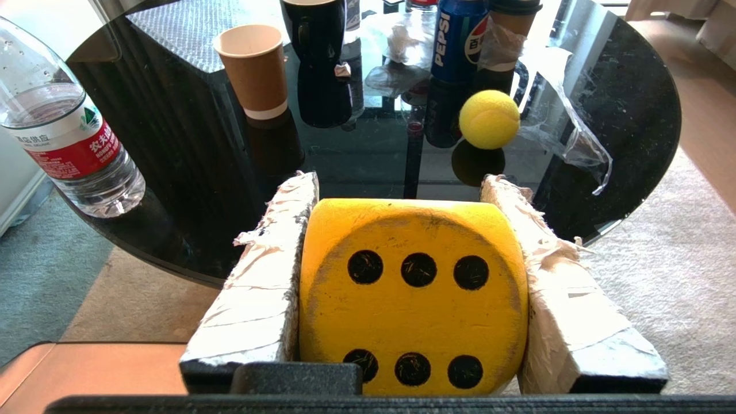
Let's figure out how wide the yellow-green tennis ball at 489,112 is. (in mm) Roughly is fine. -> 64 millimetres
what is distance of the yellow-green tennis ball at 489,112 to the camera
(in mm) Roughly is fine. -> 395 millimetres
